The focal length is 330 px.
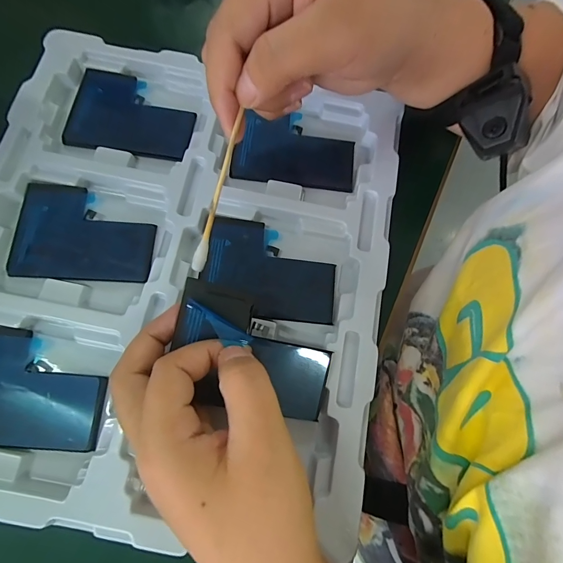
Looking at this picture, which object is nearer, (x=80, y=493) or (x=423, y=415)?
(x=80, y=493)

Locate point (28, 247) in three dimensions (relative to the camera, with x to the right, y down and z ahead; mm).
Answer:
(-167, -22, 218)

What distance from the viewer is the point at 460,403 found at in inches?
6.46

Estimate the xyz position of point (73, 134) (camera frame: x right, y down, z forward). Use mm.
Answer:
(-150, -106, 239)

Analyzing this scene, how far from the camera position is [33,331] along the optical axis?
0.20 metres

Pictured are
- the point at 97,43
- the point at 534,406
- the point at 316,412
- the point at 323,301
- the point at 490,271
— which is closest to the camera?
the point at 534,406

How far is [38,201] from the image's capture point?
227 mm

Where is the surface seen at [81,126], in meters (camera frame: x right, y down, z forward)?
(-0.146, -0.113, 0.241)

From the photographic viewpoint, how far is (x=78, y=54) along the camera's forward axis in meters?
0.25

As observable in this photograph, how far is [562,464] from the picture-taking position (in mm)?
113

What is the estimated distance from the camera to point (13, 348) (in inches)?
7.89

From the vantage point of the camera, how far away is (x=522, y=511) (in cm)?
12.5

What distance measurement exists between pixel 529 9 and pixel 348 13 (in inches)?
6.24

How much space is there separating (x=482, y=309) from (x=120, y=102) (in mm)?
281

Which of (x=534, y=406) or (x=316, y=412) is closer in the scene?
(x=534, y=406)

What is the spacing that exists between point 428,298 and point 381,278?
4.8 cm

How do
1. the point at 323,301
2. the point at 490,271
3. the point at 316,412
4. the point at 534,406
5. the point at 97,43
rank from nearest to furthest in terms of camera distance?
the point at 534,406
the point at 490,271
the point at 316,412
the point at 323,301
the point at 97,43

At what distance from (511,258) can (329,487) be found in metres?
0.15

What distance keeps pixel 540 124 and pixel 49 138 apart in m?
0.35

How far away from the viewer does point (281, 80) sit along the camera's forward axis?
15.1 cm

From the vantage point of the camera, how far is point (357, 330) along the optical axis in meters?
0.21

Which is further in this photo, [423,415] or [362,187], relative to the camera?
[362,187]

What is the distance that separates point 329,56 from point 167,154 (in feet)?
0.46
